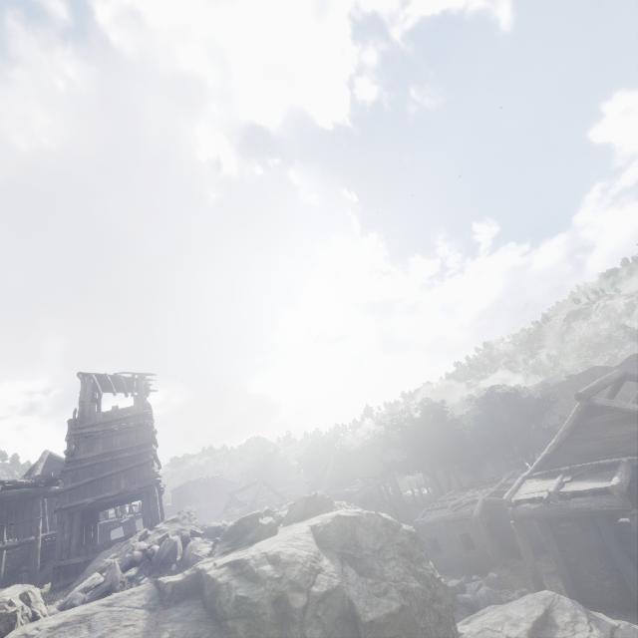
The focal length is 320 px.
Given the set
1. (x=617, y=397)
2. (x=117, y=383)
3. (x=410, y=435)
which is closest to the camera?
(x=117, y=383)

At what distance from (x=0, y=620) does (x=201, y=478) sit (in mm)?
68201

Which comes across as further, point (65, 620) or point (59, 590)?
point (59, 590)

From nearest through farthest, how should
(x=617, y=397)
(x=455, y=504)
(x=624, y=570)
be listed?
(x=624, y=570), (x=455, y=504), (x=617, y=397)

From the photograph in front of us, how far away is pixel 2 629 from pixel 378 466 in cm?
4990

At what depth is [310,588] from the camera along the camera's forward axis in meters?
5.81

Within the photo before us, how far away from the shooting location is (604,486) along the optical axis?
11812 mm

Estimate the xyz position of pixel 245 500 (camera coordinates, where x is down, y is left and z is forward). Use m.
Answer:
(30.35, 12.22, 53.22)

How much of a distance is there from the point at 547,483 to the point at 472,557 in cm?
960

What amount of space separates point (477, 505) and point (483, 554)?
2.68 m

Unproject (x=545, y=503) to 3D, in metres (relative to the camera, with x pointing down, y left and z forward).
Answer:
(7.62, -9.35, 13.15)

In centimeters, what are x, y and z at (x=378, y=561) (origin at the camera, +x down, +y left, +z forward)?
(556, -136, 731)

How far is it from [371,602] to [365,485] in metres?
27.9

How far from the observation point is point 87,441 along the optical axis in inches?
589

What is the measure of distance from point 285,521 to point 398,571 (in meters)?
3.59

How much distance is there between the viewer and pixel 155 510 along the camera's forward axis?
14.4m

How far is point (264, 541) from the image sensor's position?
297 inches

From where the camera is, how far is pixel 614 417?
43.0 ft

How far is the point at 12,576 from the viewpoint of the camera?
16.2m

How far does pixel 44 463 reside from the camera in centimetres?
2395

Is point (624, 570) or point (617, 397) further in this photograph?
point (617, 397)

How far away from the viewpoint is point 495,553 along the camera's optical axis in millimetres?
19547

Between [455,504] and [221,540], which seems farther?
[455,504]
